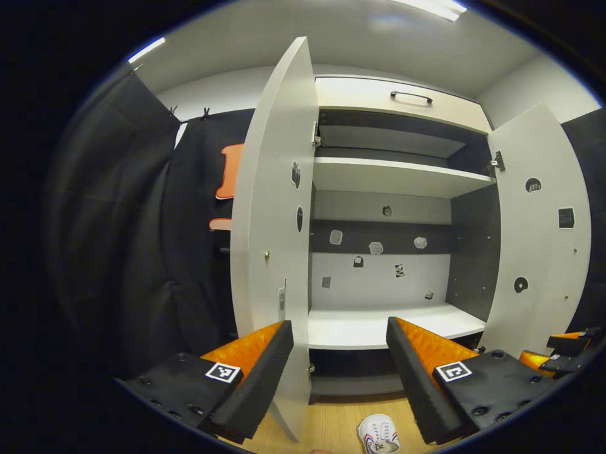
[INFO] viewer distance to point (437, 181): 39.3 centimeters
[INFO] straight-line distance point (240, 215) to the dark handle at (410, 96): 54.1 centimeters
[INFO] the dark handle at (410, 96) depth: 36.4 centimeters
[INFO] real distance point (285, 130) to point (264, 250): 13.0 centimeters
